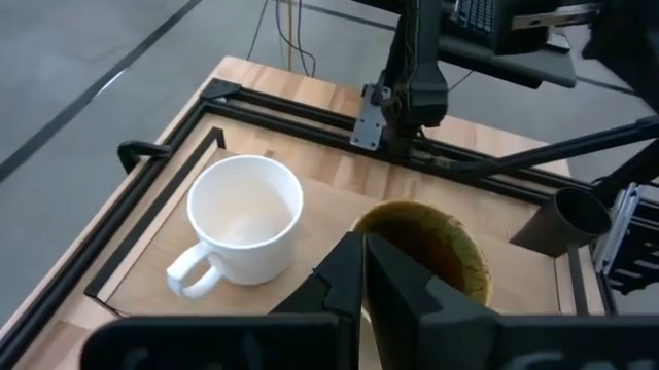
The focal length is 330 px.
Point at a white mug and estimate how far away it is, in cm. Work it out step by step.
Position in the image: (245, 200)
Edge pixels: (225, 278), (260, 156)
Apparent size = √((260 - 225)² + (278 - 156)²) = 127 px
Real size ≈ 10.6 cm
Distance = focal length × real size / apparent size = 330 × 10.6 / 127 = 27.5 cm
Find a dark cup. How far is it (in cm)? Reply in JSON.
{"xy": [546, 232], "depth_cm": 46.3}
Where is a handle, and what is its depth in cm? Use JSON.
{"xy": [200, 252], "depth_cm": 23.7}
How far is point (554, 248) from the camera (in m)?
0.47
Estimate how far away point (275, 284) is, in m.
0.31
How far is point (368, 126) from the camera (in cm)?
63.6
